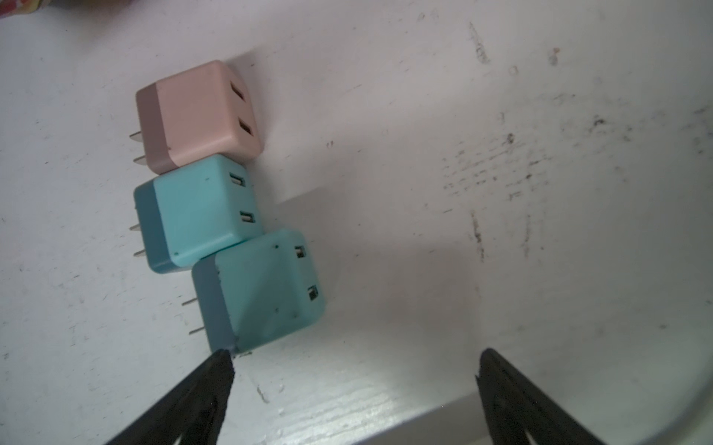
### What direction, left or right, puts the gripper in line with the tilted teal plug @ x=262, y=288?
left

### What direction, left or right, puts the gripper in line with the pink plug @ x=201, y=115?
left

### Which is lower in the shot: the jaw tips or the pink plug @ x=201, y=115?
the jaw tips

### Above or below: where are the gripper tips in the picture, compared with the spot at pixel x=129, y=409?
above

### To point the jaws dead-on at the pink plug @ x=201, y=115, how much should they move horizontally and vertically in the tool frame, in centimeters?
6.7 left / 7.6 up

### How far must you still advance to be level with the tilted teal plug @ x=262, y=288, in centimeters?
1.8

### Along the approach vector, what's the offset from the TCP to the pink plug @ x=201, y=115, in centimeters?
5.8

